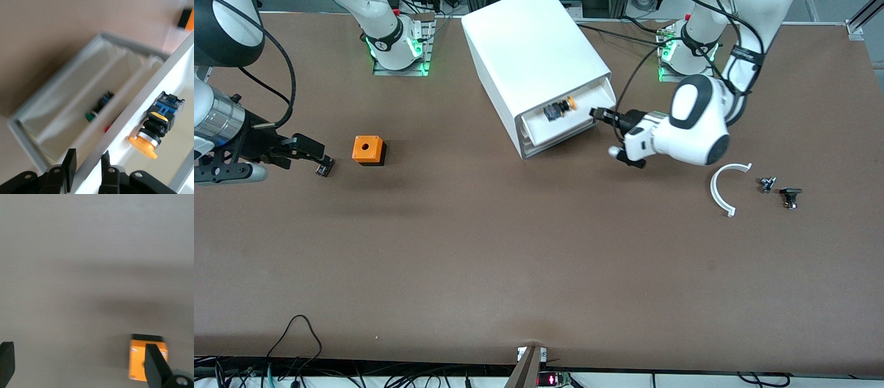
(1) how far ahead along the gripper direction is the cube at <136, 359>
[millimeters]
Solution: 282 mm
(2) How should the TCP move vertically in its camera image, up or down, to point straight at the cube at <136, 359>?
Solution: Down
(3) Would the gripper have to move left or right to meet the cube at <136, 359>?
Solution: Right
